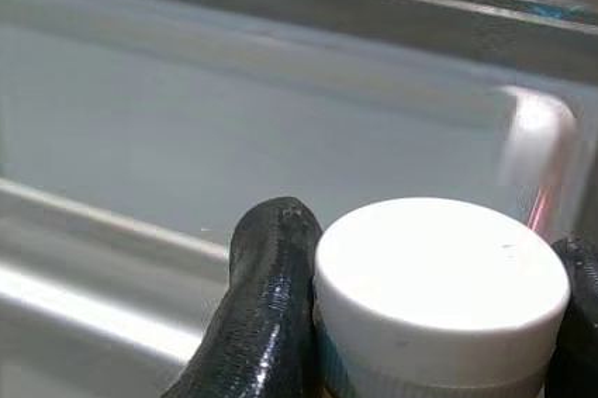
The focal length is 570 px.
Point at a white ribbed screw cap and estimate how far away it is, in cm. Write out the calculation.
Location: (442, 296)
Edge pixels: (320, 317), (560, 317)
Apparent size = 560 - 320 = 240 px
Actual size ≈ 3.1 cm
Distance from the camera = focal length · actual size / apparent size = 570 · 3.1 / 240 = 7.4 cm
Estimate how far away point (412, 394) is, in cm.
7.1
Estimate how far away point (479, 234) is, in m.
0.09
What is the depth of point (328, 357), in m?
0.07
